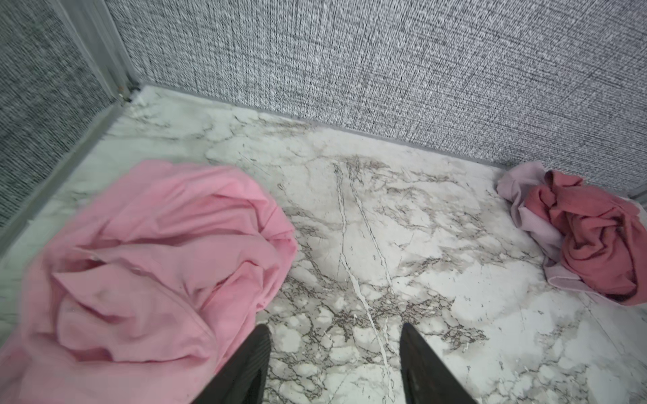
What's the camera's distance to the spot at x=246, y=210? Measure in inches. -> 9.6 inches.
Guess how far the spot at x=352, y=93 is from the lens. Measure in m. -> 0.422 metres.
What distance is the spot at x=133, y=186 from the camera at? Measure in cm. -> 21.7 centimetres.
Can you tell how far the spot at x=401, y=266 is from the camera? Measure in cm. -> 31.7 centimetres.
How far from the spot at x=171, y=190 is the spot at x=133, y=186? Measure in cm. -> 3.7 centimetres.
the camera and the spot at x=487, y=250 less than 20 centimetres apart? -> No.
